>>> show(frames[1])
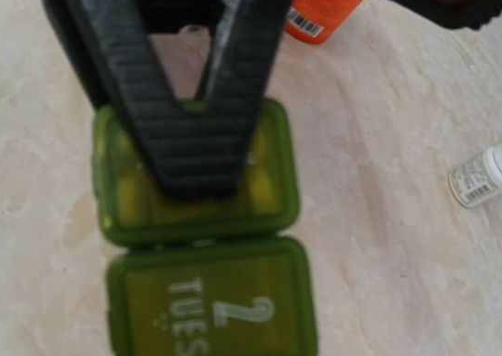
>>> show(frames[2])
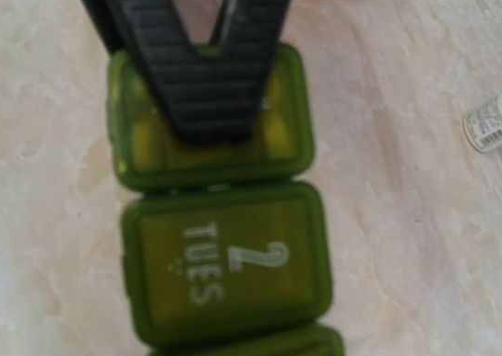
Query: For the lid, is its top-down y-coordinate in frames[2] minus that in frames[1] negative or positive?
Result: Negative.
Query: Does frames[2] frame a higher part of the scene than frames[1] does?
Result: No.
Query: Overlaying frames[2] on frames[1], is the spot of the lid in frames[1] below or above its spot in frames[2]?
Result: Below.
